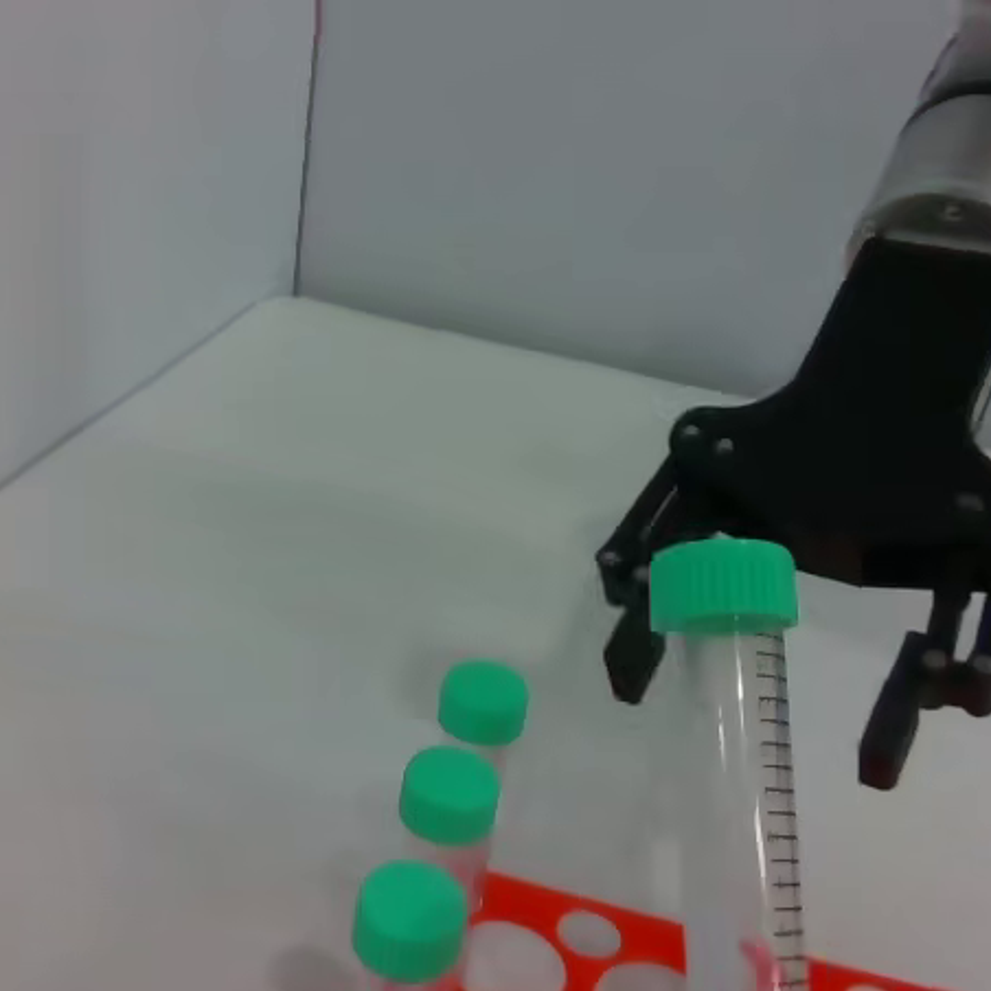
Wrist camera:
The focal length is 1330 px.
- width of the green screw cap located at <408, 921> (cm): 2.0
